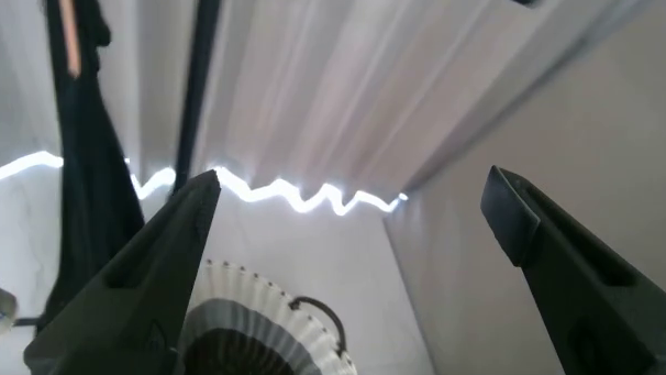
- What is the distance between the camera and point (330, 122)? In cm, please.
- 120.7 cm.
- Q: distance between point (154, 78) and point (415, 286)? In cm, please.
- 117.5 cm.
- Out of point (415, 286) and point (542, 180), which one is the farther away?
- Point (415, 286).
- Calculate the distance from point (242, 120) to point (605, 130). In cm, please.
- 105.3 cm.
